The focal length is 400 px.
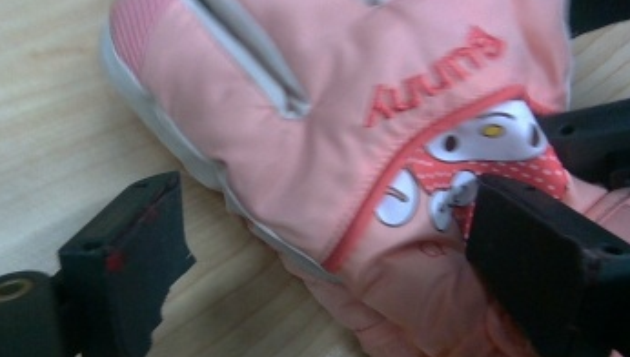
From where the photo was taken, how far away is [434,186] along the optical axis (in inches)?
3.52

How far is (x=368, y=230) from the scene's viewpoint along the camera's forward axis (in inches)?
3.43

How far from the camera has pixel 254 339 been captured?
121 mm

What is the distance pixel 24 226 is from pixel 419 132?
116mm

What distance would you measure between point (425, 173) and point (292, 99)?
3.4 cm

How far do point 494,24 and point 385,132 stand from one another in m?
0.03

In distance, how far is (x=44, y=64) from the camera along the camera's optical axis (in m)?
0.13

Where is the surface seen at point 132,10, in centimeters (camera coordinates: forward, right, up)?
(9.4, -4.4, 4.1)

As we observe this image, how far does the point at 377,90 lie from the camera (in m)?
0.08

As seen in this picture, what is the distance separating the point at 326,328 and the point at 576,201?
8.0 cm

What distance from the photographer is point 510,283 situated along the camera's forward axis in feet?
0.24

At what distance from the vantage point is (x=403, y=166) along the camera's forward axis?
0.282 feet

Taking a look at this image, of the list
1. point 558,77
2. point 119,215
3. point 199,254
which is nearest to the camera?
point 119,215

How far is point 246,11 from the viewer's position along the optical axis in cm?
9.1

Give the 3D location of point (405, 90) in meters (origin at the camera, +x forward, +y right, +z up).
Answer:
(0.082, 0.018, 0.018)

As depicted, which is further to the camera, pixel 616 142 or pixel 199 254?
pixel 199 254

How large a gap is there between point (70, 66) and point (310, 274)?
0.369 ft

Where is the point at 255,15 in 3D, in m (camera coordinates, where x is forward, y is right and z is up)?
(0.090, -0.014, 0.037)

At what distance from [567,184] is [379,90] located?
4.4 cm

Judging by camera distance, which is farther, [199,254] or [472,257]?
[199,254]

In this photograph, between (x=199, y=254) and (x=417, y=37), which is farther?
(x=199, y=254)

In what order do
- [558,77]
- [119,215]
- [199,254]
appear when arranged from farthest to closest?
[199,254], [558,77], [119,215]

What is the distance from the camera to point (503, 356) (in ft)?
0.27
